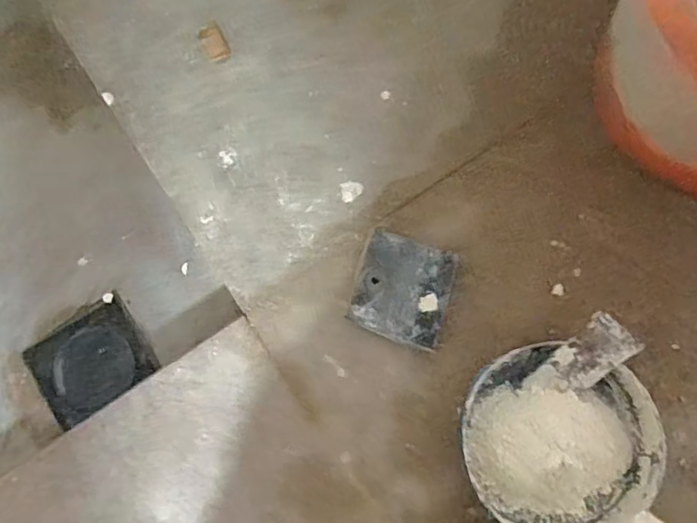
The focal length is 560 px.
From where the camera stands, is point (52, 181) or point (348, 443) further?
point (52, 181)

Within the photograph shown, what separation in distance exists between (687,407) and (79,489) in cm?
47.3

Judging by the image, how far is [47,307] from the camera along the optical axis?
54.0cm

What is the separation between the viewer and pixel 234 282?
448mm

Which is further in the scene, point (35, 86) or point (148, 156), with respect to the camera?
point (35, 86)

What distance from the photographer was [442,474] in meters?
0.426

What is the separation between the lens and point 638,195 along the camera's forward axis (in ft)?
1.491

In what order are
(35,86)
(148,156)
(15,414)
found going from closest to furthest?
(148,156)
(15,414)
(35,86)

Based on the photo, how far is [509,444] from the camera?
0.403m

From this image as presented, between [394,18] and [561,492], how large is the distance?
0.409m

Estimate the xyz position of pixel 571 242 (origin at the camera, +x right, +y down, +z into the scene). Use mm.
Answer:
(182, -16, 454)

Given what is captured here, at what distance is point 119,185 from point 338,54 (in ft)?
0.829

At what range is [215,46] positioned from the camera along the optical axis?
48.5cm

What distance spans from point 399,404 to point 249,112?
0.273m

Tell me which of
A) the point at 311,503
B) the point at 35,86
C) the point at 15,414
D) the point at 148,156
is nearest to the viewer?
the point at 311,503

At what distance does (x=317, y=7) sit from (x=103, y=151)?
257 millimetres

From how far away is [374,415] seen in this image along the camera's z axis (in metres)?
0.431

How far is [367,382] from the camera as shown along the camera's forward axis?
0.436m

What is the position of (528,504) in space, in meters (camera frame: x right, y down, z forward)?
(0.134, 0.182, 0.415)

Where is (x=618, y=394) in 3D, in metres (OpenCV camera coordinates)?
(0.209, 0.103, 0.430)

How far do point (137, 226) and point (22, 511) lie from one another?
0.262 meters

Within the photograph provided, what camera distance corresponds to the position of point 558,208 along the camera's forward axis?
1.502 ft
